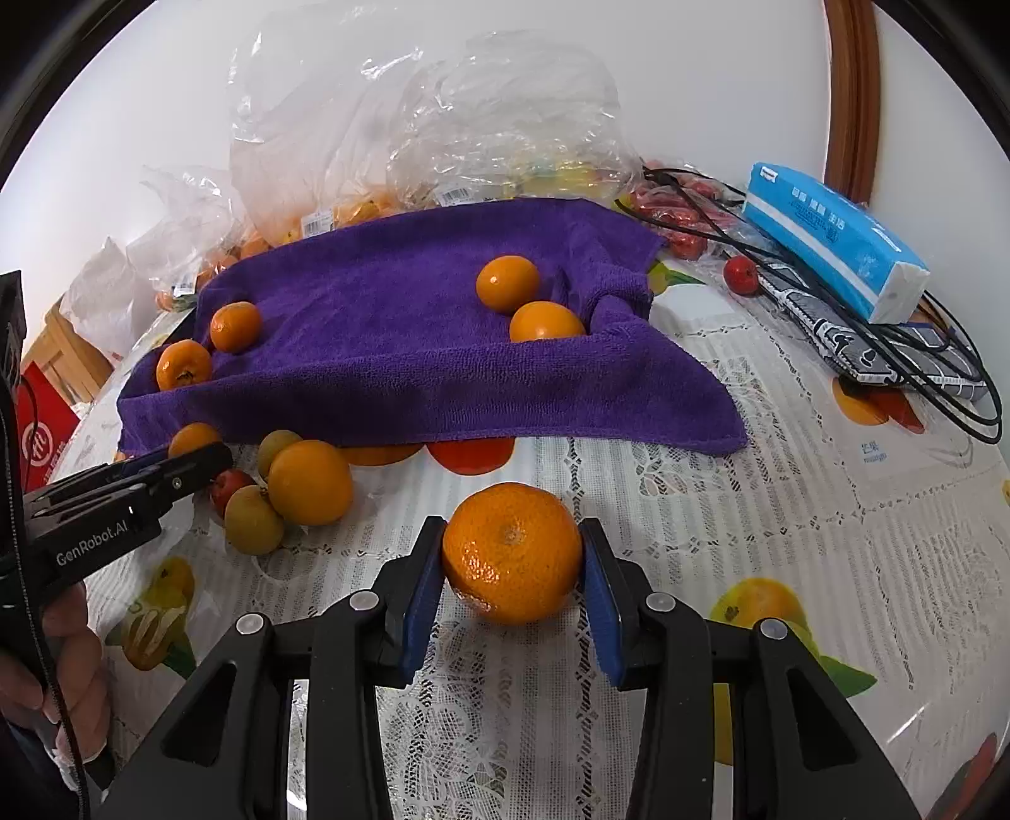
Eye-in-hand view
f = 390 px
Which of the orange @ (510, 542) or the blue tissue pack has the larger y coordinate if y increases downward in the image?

The orange

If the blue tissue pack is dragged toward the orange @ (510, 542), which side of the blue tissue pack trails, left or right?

Right

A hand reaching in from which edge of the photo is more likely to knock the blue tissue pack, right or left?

Right

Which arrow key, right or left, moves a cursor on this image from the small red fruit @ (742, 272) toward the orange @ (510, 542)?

Left

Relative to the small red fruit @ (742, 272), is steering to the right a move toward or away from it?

Toward

